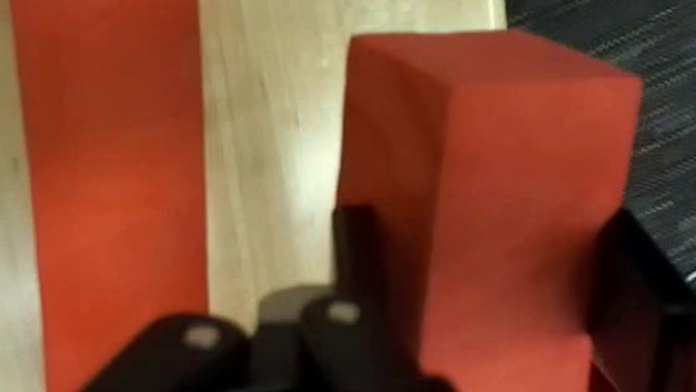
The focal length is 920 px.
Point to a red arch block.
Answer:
(113, 117)

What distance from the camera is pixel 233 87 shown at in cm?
26.5

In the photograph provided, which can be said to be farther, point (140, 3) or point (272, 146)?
point (272, 146)

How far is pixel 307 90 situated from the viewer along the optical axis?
27.1 centimetres

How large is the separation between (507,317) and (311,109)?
0.129 metres

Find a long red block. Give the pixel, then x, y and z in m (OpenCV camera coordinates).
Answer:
[522, 194], at (0.028, 0.000, 0.151)

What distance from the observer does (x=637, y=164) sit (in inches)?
58.60

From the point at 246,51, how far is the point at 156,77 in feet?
0.269

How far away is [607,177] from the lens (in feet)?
0.508

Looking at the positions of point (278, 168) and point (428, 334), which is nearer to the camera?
point (428, 334)

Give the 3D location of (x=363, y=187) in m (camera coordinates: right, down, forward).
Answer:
(0.003, -0.002, 0.171)

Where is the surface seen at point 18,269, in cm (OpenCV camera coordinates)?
(-9.6, 2.1, 26.6)

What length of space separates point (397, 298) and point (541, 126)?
0.039 metres

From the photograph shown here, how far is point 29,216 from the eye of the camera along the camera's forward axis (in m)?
0.262

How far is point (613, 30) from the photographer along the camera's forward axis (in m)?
1.403

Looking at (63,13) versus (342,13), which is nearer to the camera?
(63,13)

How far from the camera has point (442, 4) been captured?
0.898 ft

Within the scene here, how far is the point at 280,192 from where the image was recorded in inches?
10.97

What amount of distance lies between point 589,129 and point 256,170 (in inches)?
5.53
